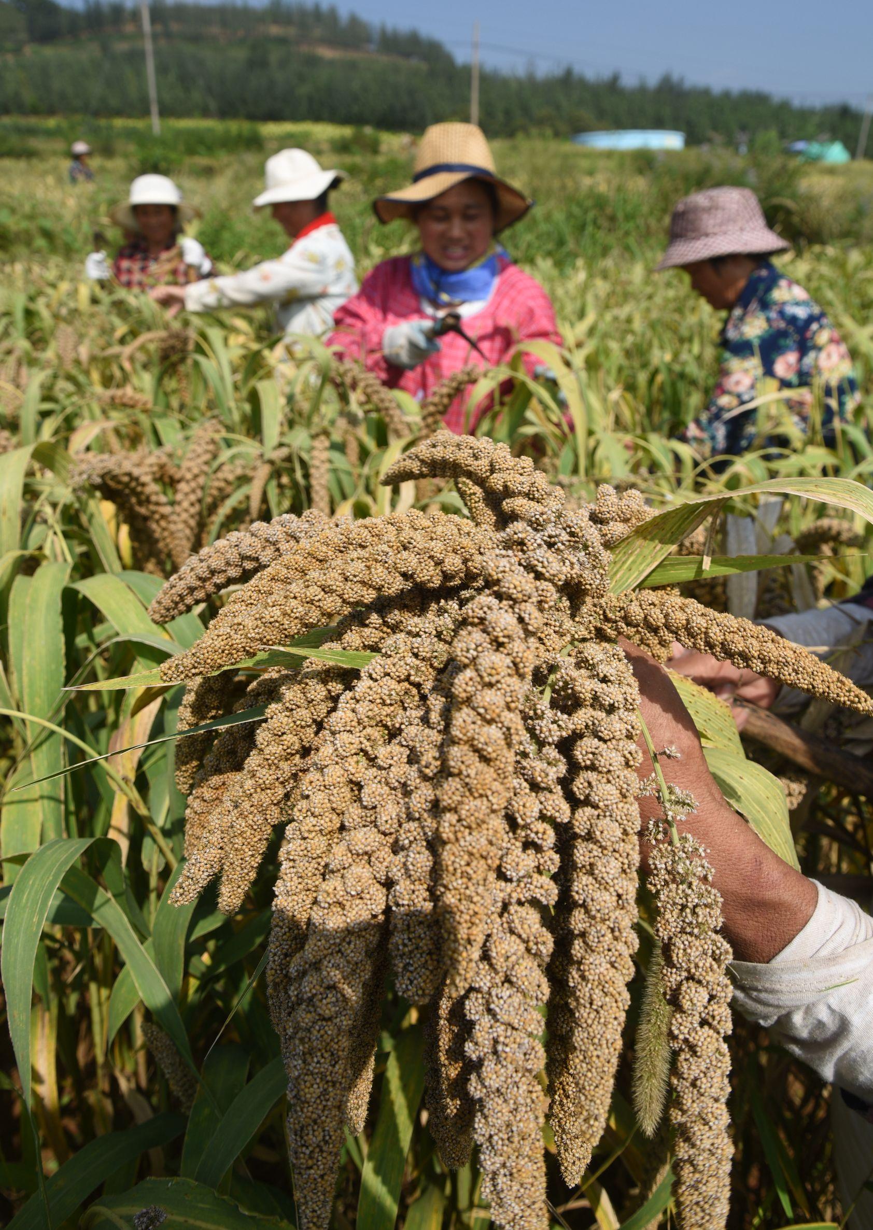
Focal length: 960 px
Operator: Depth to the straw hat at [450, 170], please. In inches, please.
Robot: 90.0 inches
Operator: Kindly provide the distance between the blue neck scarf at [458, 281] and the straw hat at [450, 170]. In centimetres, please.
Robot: 27.4 centimetres
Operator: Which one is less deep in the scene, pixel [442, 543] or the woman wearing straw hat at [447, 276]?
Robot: pixel [442, 543]
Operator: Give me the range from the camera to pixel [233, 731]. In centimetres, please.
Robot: 94.4 centimetres
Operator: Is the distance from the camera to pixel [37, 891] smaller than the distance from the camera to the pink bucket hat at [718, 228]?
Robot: yes
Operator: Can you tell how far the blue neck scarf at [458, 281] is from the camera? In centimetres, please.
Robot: 226.2 centimetres
